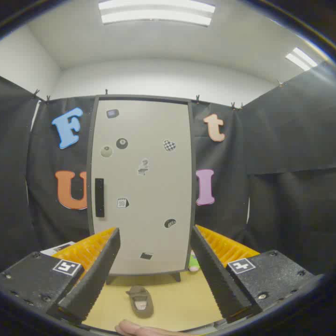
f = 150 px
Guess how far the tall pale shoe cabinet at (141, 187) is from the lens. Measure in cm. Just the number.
44.8
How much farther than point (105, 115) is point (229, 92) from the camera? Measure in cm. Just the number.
89.3
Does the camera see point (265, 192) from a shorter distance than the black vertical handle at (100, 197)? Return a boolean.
False
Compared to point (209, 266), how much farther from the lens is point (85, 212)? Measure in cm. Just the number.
74.2
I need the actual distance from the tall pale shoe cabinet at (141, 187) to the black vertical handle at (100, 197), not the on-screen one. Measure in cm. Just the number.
13.1
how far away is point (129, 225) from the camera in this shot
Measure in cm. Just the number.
42.4
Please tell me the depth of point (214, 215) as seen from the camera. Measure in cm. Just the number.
107.0
